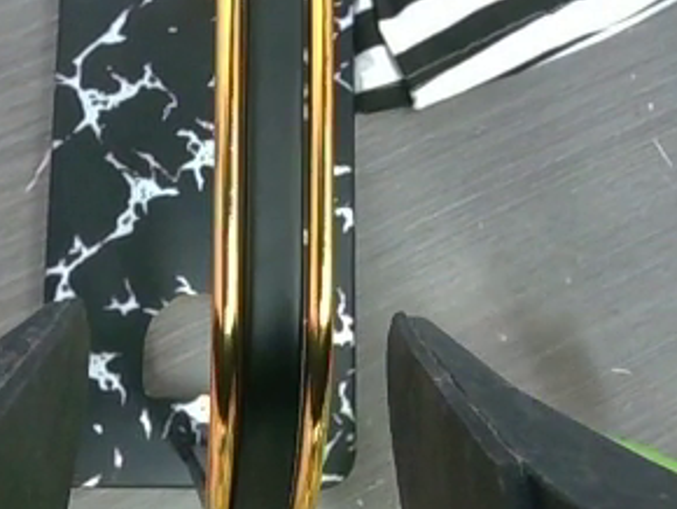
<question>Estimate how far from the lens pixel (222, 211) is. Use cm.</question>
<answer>Approx. 14.8 cm.</answer>
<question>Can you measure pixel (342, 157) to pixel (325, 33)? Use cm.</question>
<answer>Approx. 28.0 cm.</answer>
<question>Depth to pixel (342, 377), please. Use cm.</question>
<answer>Approx. 42.8 cm.</answer>
